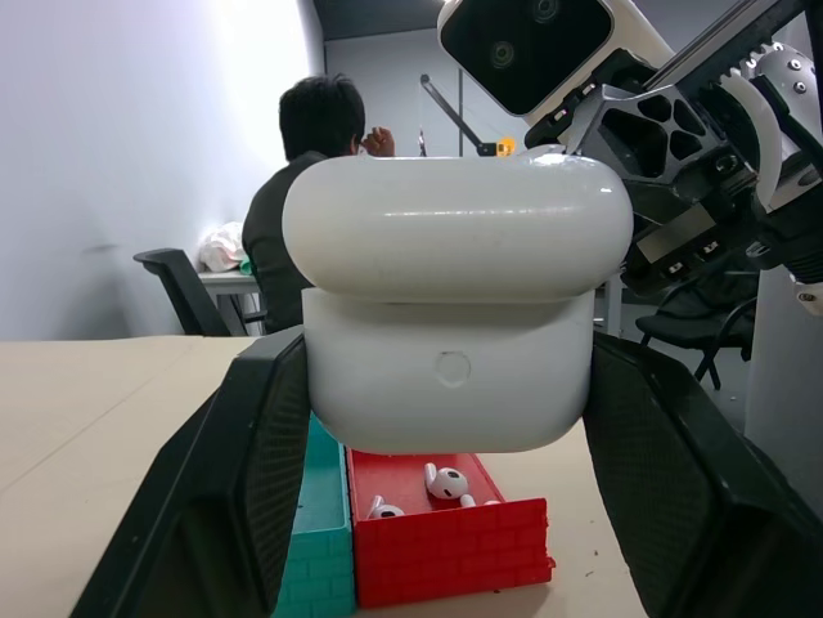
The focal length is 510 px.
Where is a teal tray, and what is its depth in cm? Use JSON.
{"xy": [318, 576], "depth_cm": 18.6}
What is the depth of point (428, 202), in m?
0.074
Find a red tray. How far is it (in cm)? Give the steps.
Pixel: (444, 550)
Opposite edges: (353, 529), (546, 516)
Apparent span = sqrt((546 - 353)^2 + (529 - 516)^2) = 193 px
True span ≈ 7.6 cm
Depth = focal length * true span / apparent span = 510 * 7.6 / 193 = 20.1 cm
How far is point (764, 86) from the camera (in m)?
0.117
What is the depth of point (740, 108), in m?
0.114
